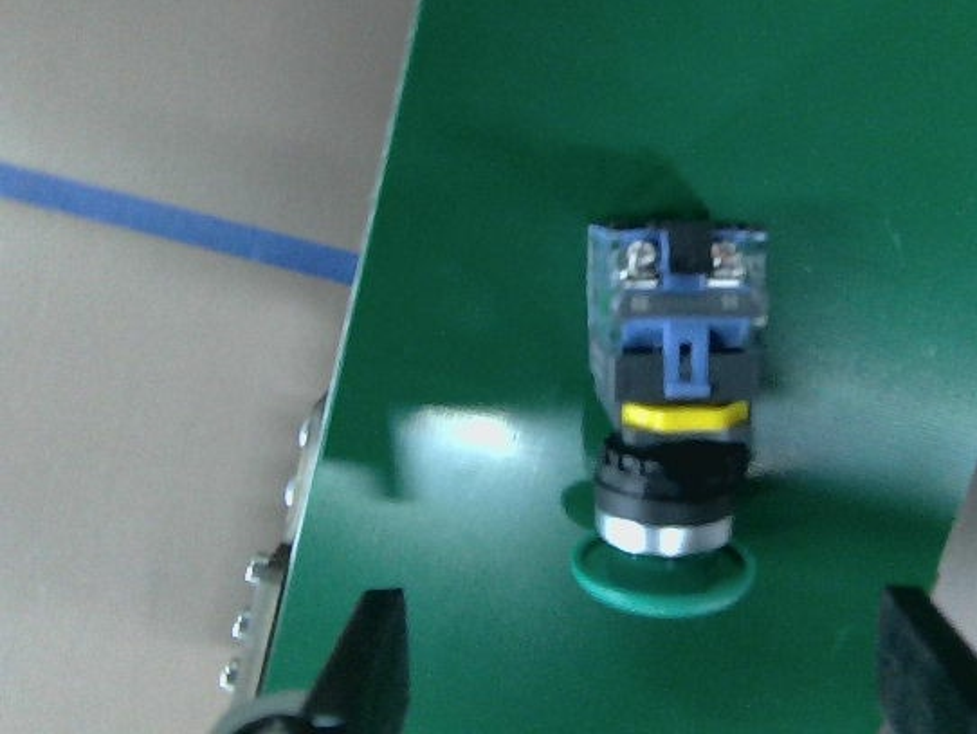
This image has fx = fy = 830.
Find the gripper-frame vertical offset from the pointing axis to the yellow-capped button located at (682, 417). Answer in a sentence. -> The up/down move of the end effector in its own frame that lines it up with the yellow-capped button located at (682, 417) is 34 mm up.
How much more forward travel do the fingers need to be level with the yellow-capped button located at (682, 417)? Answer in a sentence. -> The approach-axis offset between the TCP and the yellow-capped button located at (682, 417) is 12 mm.
